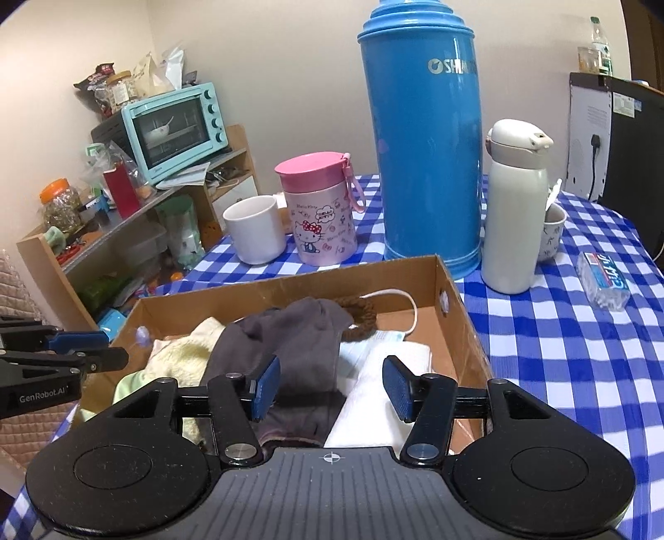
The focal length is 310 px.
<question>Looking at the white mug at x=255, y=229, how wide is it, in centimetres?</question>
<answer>7.8cm</answer>
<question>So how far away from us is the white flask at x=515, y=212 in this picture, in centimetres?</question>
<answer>26.2cm</answer>
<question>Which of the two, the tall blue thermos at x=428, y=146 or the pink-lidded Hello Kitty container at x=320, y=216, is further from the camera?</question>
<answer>The pink-lidded Hello Kitty container</answer>
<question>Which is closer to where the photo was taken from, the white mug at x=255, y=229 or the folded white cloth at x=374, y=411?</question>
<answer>The folded white cloth</answer>
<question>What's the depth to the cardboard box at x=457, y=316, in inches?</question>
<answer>9.3in</answer>
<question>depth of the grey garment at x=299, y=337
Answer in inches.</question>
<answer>8.2in</answer>
